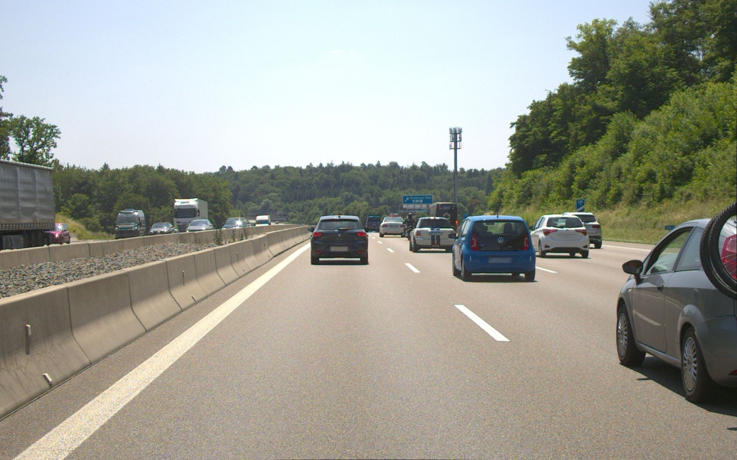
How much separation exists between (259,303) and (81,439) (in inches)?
496

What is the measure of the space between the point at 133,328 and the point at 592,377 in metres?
5.52

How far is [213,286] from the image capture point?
23.2m

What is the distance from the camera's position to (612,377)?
12.1 m

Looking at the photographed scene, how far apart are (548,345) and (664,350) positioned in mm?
3359

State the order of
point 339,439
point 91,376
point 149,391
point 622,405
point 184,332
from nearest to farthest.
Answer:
point 339,439 < point 622,405 < point 149,391 < point 91,376 < point 184,332

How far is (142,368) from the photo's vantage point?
1252cm

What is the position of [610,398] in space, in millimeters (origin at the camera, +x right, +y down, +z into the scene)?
(1980, 1392, 10654)

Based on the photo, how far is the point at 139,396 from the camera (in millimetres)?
10663

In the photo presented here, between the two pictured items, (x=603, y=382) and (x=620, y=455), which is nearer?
(x=620, y=455)

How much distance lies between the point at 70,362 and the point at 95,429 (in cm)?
256

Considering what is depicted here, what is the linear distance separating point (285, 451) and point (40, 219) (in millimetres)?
51434

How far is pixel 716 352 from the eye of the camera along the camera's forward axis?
398 inches

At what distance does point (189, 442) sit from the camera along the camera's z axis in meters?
8.66

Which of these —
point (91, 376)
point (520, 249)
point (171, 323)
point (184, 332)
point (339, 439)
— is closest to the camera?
point (339, 439)

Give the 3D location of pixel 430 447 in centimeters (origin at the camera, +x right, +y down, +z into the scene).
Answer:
(42, 143, 852)

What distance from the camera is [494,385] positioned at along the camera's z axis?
37.7 ft

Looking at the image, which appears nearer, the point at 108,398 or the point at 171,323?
the point at 108,398

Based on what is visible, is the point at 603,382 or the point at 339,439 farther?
the point at 603,382

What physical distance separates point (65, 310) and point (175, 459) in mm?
4331

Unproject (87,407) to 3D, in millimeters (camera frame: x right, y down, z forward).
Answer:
(-2159, 1401, 10180)

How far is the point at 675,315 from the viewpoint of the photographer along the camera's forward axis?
11.2 m

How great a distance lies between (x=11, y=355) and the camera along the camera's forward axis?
33.1ft
